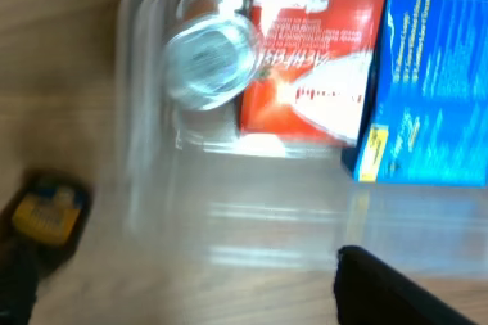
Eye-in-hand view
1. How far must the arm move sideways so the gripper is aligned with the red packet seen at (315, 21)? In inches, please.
2.8 to the right
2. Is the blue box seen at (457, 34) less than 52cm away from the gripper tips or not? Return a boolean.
true
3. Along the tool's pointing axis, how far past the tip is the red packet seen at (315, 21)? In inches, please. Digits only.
5.9
